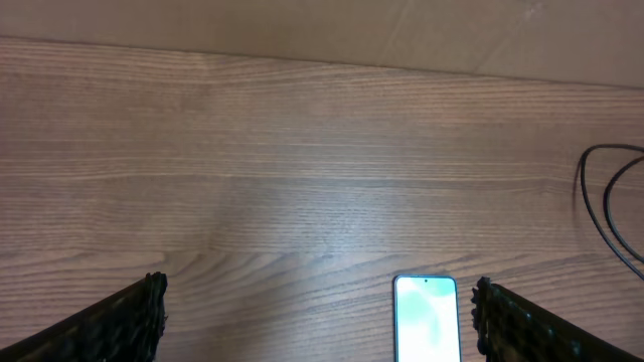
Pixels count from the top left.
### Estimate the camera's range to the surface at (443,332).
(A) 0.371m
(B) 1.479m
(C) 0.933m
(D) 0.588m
A

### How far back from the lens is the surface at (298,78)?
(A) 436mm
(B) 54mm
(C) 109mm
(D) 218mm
A

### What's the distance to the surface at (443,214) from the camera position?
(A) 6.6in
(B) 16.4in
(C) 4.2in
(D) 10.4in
B

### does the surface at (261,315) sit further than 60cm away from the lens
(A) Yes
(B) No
B

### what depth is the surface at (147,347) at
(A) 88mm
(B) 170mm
A

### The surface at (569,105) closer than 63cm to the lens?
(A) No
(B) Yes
B

